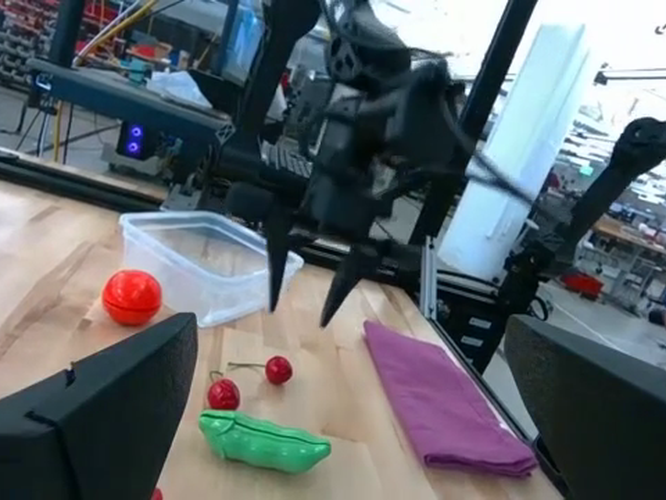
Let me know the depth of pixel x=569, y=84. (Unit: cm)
approximately 347.6 cm
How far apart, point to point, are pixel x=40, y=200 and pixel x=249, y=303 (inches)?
approximately 15.3 in
